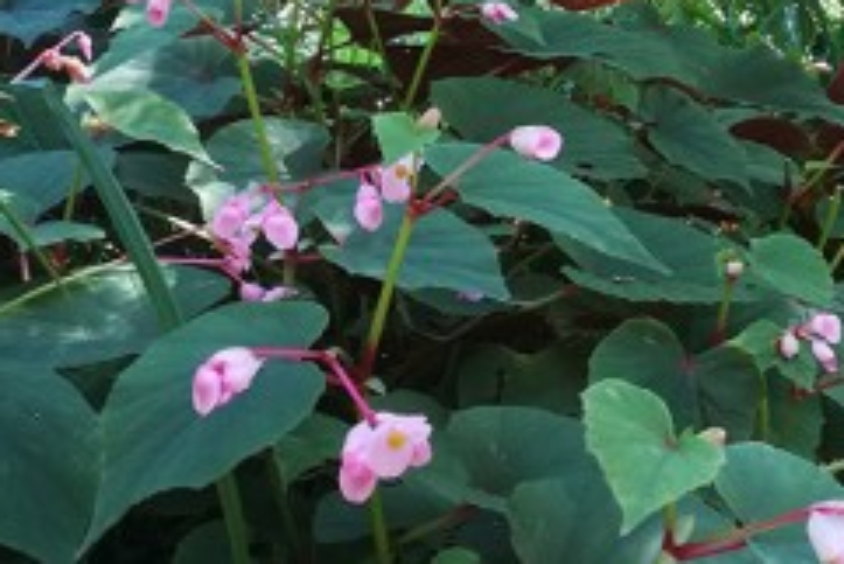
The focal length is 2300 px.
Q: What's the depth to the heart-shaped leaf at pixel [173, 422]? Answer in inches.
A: Its depth is about 29.5in.
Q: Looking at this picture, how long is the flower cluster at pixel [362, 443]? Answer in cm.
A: 6.7cm.
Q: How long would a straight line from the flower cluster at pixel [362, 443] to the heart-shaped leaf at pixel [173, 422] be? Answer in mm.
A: Best guess: 123mm.
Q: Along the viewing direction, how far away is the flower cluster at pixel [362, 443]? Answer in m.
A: It's about 0.647m away.
